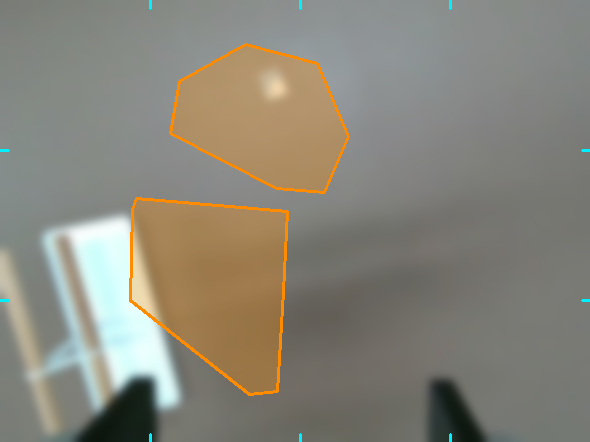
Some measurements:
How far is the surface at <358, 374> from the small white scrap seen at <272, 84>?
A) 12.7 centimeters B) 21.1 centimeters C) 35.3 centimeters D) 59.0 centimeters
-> C
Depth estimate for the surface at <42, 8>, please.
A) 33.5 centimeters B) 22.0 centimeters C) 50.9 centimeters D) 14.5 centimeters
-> C
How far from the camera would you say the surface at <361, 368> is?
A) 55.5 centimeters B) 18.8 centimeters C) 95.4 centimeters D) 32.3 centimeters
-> A
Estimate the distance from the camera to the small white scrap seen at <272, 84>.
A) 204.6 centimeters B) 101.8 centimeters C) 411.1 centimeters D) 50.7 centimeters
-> D
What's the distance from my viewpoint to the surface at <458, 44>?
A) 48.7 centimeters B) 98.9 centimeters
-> A
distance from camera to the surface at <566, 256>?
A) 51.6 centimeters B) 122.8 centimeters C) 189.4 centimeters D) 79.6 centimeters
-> A
